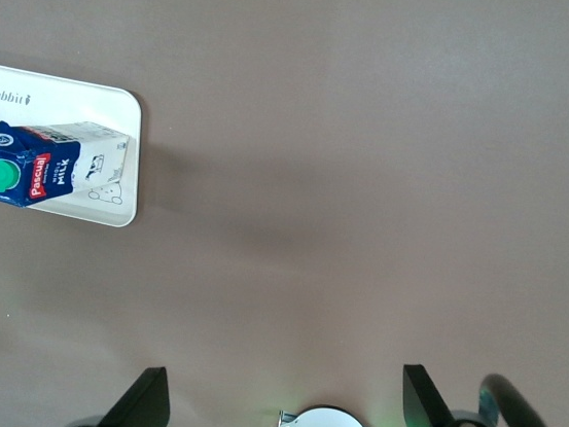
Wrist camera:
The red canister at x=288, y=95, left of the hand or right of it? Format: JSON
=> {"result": null}
What three-part shift, in the hand's frame, reaches the milk at x=31, y=169 (centimetres)? Format: JSON Count right and up and forward as positive.
=> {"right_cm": -31.0, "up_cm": 9.2, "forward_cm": 30.6}
